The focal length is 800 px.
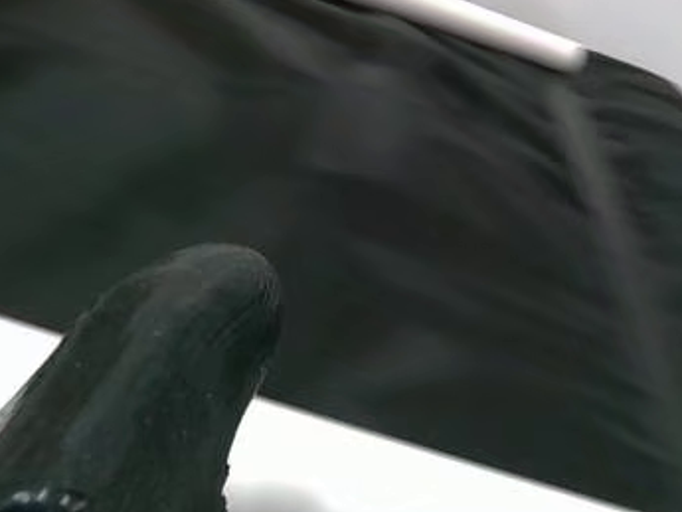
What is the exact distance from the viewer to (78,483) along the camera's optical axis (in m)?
0.061

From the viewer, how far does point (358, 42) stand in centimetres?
49.8

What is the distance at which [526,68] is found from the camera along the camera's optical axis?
1.807 feet

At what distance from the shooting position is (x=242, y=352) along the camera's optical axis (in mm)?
90

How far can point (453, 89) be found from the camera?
47.5 centimetres

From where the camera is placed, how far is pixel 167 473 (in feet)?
0.236

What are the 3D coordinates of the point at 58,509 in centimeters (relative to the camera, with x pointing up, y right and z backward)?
(-1.7, -1.9, -6.0)

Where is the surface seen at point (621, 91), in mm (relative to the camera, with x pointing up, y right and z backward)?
(120, 205, -558)

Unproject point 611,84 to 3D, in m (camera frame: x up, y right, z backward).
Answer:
(0.128, 0.201, -0.568)

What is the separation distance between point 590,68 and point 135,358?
0.578 meters

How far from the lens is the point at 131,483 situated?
0.066 m

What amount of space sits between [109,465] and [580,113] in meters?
0.474

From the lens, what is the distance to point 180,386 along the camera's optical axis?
7.4 cm

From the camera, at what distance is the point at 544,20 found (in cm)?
62.6
